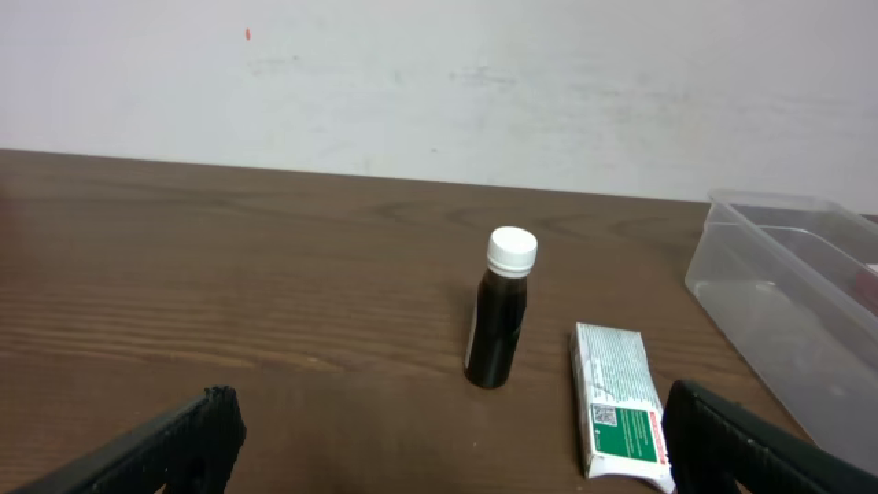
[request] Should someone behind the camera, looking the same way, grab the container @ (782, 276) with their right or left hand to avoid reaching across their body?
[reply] right
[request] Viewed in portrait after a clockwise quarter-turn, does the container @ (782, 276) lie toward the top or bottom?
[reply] bottom
